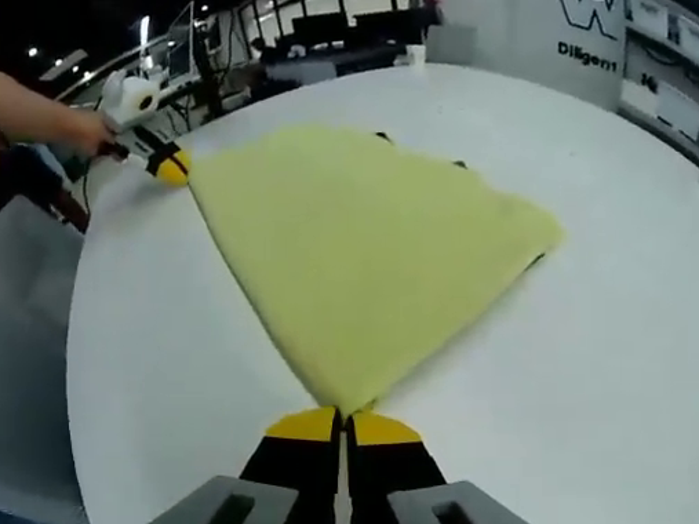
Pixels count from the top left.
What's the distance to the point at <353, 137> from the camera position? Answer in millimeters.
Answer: Its depth is about 348 mm.
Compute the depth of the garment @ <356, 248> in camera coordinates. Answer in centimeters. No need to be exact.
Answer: That's 19 cm.
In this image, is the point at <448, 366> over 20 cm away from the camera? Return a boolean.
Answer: False
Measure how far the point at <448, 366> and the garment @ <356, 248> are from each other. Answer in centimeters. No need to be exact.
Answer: Looks like 10 cm.
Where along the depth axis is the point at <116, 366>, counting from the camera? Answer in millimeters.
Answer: Roughly 150 mm from the viewpoint.
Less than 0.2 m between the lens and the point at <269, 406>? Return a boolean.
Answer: True
